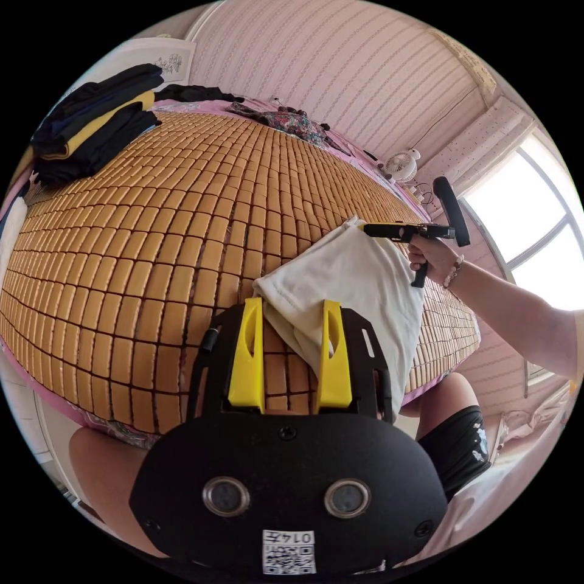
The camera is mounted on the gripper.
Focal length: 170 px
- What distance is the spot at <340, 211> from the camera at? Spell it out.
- three hundred ninety millimetres
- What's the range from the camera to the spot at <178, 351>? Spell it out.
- one hundred thirty-seven millimetres
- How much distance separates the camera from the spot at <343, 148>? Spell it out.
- eight hundred fifty-nine millimetres
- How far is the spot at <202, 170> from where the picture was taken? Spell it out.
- two hundred forty-eight millimetres
